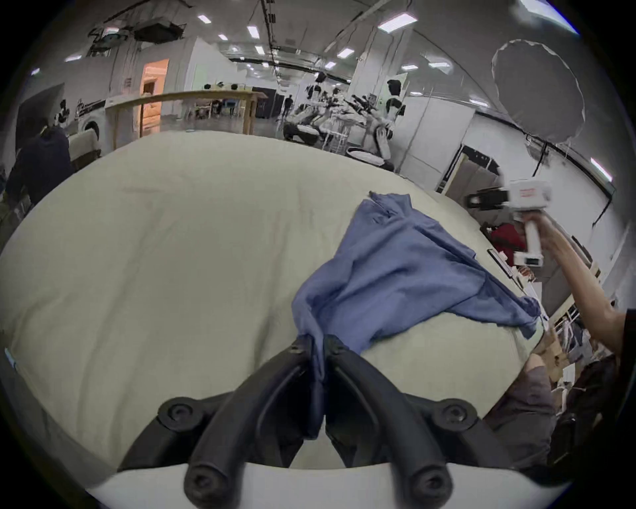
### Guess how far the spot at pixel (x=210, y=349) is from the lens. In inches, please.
About 4.8 in.

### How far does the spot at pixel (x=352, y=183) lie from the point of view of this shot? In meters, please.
About 0.550 m.

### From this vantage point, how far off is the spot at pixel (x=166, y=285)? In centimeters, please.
About 14.6 cm.

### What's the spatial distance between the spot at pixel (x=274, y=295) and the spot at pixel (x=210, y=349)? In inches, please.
About 3.2 in.

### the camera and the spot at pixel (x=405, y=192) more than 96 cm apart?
No.

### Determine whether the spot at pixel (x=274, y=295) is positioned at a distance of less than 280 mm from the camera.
Yes.

